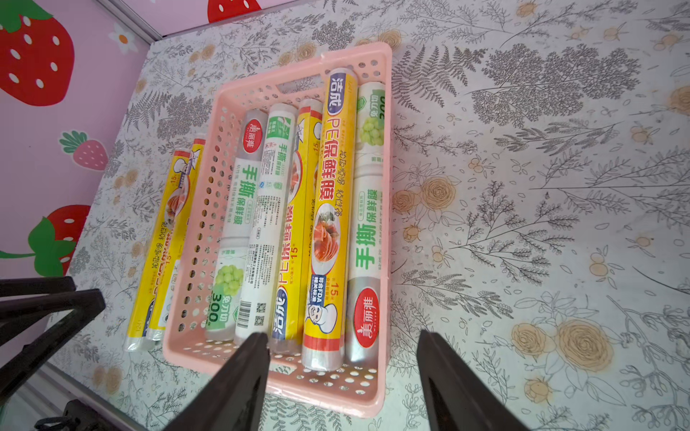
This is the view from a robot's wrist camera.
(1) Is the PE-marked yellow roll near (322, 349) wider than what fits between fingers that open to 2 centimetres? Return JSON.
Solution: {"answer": true}
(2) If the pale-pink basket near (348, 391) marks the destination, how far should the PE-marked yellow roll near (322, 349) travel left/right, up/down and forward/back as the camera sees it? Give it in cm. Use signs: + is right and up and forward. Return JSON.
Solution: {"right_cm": 2.4, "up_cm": -2.3, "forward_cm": -2.0}
